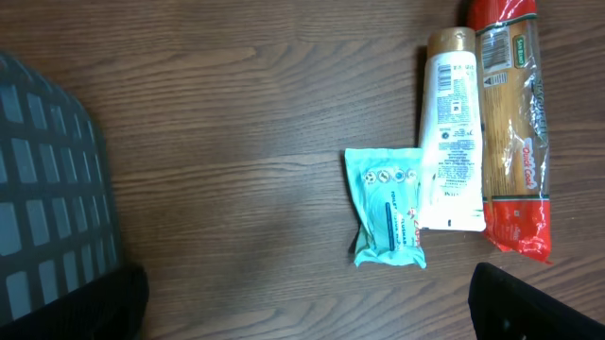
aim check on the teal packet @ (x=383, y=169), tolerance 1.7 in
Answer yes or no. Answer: No
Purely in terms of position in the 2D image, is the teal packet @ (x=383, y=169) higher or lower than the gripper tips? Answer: Higher
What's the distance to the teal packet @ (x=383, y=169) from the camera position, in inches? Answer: 12.8 in
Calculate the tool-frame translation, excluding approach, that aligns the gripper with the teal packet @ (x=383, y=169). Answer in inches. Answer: Right by 3.3 in and down by 2.7 in
